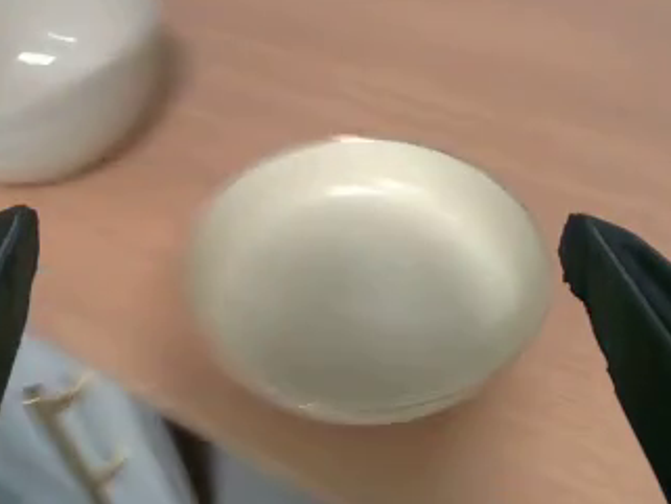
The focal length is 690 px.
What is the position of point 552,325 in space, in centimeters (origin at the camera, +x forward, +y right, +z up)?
(28.5, 8.6, -2.9)

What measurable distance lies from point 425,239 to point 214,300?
0.10 m

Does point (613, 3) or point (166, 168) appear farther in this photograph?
point (613, 3)

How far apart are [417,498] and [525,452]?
0.04m

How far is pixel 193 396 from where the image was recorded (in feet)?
0.83

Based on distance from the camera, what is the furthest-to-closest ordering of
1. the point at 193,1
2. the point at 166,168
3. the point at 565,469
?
the point at 193,1, the point at 166,168, the point at 565,469

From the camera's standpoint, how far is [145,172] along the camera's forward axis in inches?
13.62

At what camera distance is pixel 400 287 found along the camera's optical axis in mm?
296

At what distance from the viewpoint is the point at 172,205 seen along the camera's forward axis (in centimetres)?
32.9

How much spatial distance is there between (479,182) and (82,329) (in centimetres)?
18.4

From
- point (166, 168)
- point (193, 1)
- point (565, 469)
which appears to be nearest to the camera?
point (565, 469)

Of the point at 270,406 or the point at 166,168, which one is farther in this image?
the point at 166,168

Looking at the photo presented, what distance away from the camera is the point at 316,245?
31.1 centimetres

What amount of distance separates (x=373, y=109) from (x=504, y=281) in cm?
14.5

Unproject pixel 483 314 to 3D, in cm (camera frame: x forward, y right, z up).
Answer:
(28.7, 5.9, -2.5)

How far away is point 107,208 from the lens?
1.068 feet

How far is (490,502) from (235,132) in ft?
0.75

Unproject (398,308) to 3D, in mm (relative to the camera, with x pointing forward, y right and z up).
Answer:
(289, 25, -23)

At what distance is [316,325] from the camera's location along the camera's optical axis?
0.921ft

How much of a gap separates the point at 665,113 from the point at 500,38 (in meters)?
0.11

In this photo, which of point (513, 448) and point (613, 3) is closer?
point (513, 448)

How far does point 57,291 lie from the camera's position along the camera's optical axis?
0.29 m

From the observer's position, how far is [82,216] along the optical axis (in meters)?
0.32
